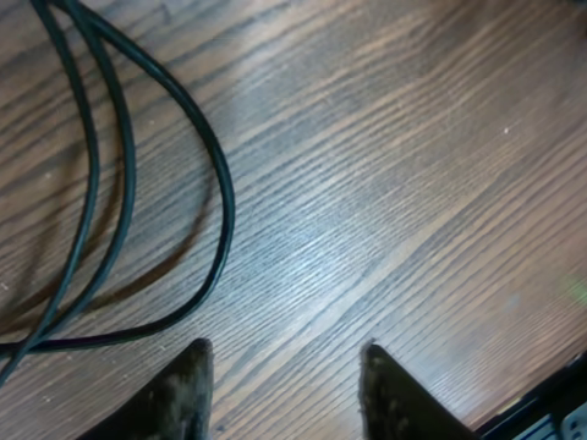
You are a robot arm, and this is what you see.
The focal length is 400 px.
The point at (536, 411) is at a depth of 12.2 in.
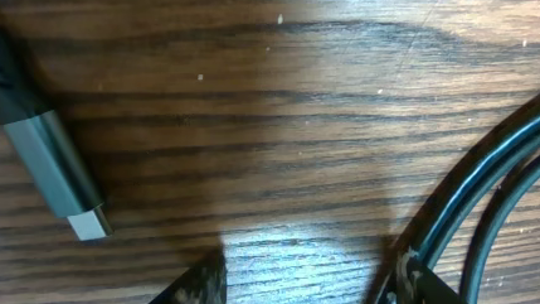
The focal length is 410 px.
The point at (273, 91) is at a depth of 3.3 in.
